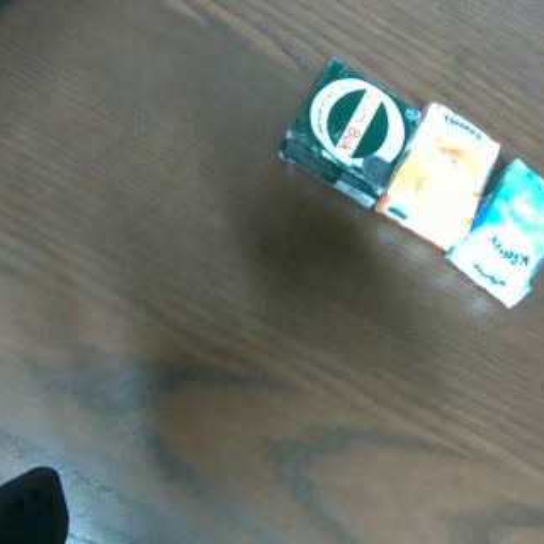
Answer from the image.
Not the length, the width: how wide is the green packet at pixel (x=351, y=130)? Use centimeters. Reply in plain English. To fit around the green packet at pixel (x=351, y=130), the fingers should spread 6.0 cm.
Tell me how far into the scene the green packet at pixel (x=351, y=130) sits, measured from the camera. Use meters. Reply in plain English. In camera coordinates, the green packet at pixel (x=351, y=130) has a depth of 0.306 m.
